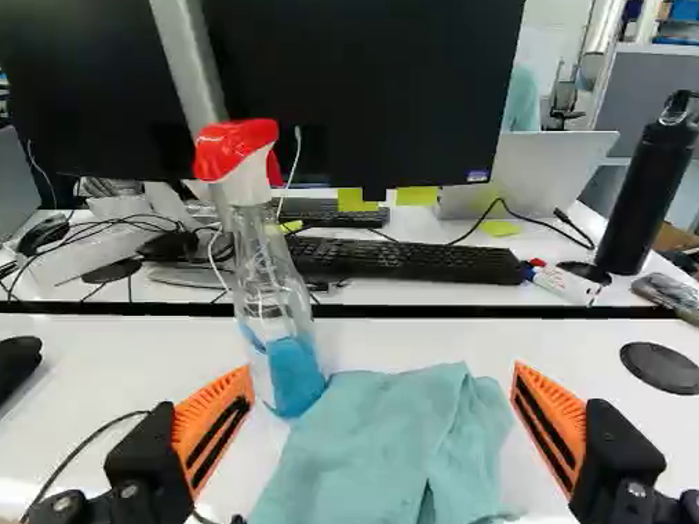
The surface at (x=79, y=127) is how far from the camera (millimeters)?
It's 496 millimeters away.
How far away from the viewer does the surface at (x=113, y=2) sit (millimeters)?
Close to 432 millimeters.
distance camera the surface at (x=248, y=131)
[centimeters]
The depth is 24.4 centimeters.
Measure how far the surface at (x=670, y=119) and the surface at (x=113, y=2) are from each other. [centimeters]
I'd say 73.0 centimeters.
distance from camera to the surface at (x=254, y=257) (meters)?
Depth: 0.274 meters.
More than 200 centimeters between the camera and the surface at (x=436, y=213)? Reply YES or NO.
NO.
